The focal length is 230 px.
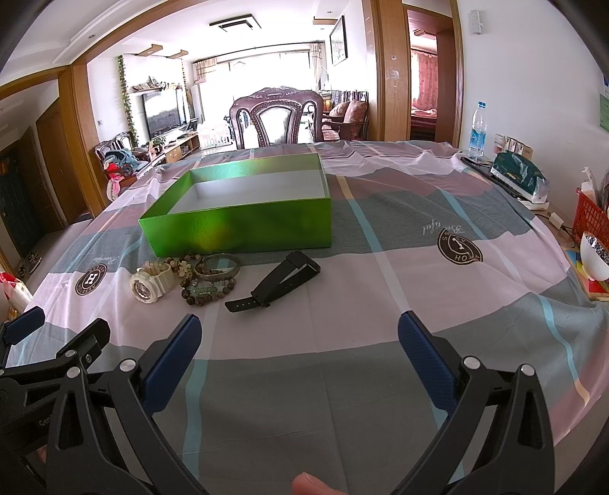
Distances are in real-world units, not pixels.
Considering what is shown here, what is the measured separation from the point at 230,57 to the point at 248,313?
6208mm

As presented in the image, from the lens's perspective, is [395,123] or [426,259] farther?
[395,123]

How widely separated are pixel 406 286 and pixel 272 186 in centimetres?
32.0

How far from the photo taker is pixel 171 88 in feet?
11.710

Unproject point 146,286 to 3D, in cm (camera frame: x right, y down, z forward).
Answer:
(-18.6, 4.6, 23.6)

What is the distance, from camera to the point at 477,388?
4.7 cm

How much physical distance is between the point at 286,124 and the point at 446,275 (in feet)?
3.278

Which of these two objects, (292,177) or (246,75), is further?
(246,75)

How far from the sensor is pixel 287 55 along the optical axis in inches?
161.63

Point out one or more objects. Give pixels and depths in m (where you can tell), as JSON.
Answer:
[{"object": "water bottle", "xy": [478, 129]}, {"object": "metal bangle", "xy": [217, 266]}, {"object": "green packet", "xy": [520, 177]}, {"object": "black watch", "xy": [278, 281], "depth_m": 0.240}, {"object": "white bowl", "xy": [594, 257]}, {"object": "red basket", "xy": [590, 217]}]

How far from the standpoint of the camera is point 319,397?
0.163m

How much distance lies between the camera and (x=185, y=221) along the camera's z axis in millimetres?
284

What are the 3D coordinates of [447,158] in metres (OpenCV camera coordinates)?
(0.476, -0.291, 0.612)

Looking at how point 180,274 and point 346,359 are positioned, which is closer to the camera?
point 346,359

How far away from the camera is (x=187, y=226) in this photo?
289 mm

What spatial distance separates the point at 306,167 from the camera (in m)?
0.444

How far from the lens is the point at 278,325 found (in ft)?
0.738

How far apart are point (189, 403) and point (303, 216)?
0.788ft
